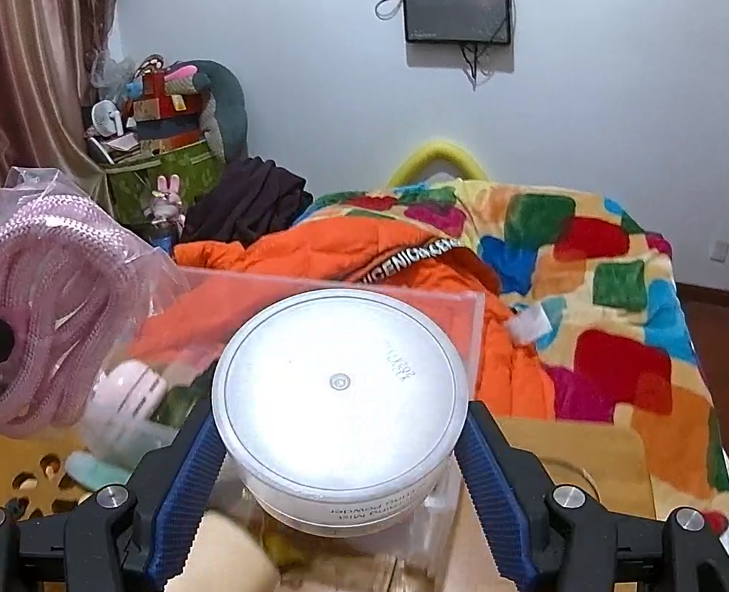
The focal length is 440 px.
dist the spot at column 544, row 481 to the spot at column 577, row 244 (inches) = 31.1
the spot at column 544, row 481 depth (from camera) (inches) = 3.1
the spot at column 538, row 283 / the spot at column 564, row 466 distance (inches) = 21.6
the spot at column 564, row 466 depth from viewpoint (inches) = 10.1
camera-to-spot at column 260, row 62 distance (inches) = 67.9
depth of the spot at column 227, row 369 (inches) = 4.2
